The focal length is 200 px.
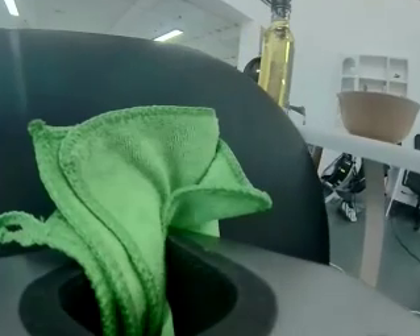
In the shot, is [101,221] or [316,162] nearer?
[101,221]

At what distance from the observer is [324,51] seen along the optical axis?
264.1 cm

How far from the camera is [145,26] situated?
11.239 feet

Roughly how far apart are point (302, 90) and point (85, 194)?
3.489 meters

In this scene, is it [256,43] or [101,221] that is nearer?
[101,221]

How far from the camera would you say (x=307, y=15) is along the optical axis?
270.8cm

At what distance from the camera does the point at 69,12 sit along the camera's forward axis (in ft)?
7.942

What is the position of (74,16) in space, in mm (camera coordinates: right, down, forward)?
(-2598, -3057, 2621)

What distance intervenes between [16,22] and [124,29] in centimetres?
269.6

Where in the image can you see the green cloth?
[127, 194]

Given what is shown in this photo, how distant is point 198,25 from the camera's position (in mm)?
3343

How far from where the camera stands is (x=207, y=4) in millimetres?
2282

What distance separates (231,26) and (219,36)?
1.701 ft

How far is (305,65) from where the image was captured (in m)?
2.883

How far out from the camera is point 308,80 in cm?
288.1

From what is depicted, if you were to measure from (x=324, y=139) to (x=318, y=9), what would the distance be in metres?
2.109

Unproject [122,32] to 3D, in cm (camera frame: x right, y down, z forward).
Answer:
(-188.9, -316.2, 361.1)
